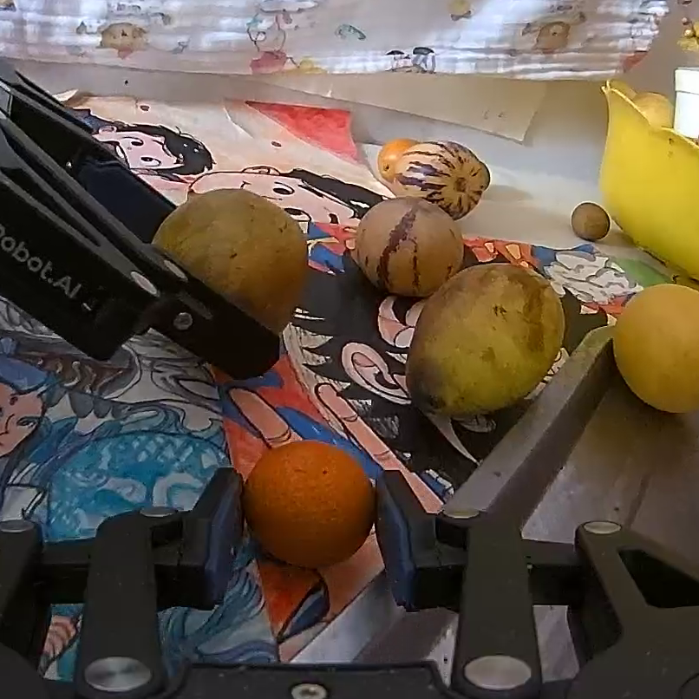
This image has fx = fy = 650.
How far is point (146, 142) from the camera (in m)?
0.39
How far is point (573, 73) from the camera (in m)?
0.45
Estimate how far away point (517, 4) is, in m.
0.41
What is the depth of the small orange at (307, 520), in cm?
15.0
